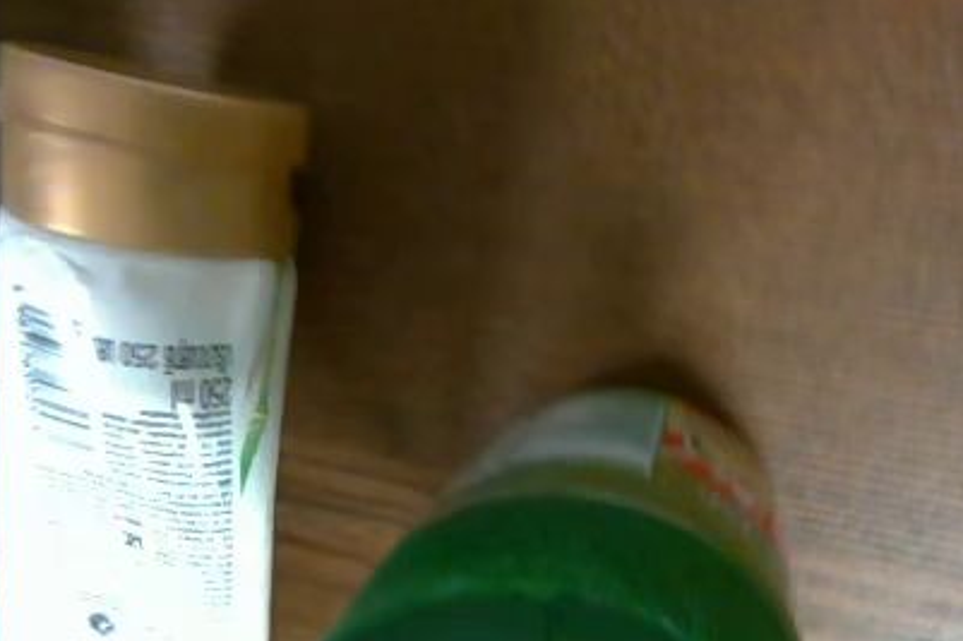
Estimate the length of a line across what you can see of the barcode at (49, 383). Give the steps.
Actual size ≈ 2.4 cm
Edges: (22, 307), (70, 442)
Size in the image = √((70 - 22)² + (442 - 307)²) = 143 px
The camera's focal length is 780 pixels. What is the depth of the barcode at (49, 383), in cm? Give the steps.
Depth = focal length × actual size / size in the image = 780 × 2.4 / 143 = 13.1 cm
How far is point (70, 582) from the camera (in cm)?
15.5
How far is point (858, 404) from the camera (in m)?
0.152
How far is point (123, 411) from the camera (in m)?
0.132
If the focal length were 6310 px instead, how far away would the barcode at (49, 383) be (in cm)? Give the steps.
Depth = focal length × actual size / size in the image = 6310 × 2.4 / 143 = 105.9 cm
